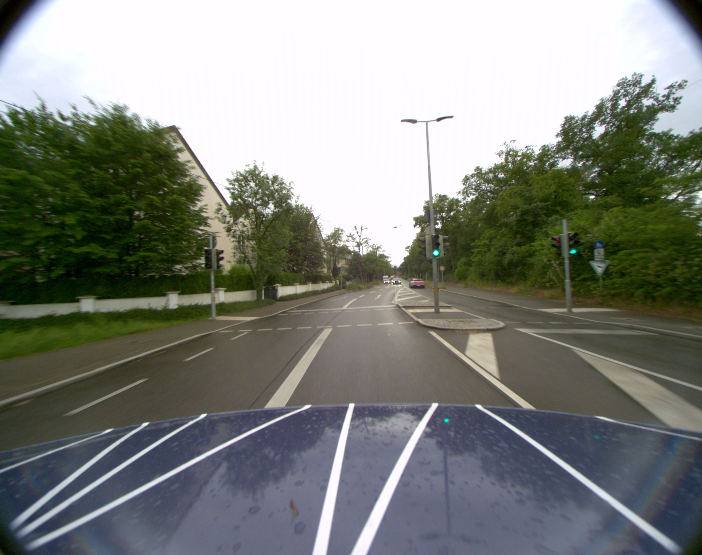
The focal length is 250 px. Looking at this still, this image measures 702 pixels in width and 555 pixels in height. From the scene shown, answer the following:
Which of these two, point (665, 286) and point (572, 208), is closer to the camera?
point (665, 286)

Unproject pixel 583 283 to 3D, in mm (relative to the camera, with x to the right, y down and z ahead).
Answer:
(11792, 179, 12573)

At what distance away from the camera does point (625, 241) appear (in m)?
9.86

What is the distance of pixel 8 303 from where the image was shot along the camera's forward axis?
9399mm

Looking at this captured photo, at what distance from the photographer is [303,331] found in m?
8.54

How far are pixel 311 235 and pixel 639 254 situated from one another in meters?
24.7

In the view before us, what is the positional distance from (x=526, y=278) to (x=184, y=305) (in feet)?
80.5

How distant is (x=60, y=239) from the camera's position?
356 inches

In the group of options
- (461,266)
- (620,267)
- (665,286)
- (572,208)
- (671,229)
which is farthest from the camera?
(461,266)

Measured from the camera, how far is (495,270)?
27541 mm

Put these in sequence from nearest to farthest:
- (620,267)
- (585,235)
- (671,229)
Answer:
(671,229) < (620,267) < (585,235)

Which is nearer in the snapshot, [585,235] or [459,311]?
[459,311]

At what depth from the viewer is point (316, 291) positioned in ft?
90.7

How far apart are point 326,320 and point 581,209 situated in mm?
26120

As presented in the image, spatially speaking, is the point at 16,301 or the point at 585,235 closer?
the point at 16,301

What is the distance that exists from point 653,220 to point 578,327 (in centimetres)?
563

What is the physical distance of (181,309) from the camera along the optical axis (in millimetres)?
11769

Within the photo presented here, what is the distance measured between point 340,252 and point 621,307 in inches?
1923

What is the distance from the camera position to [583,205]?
21811mm

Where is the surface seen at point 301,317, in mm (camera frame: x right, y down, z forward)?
(-2467, 1797, 11958)

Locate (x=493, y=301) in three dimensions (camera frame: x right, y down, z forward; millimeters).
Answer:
(8703, 1285, 15179)

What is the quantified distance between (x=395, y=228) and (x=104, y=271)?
22.7 meters

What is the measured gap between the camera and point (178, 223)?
10808 millimetres
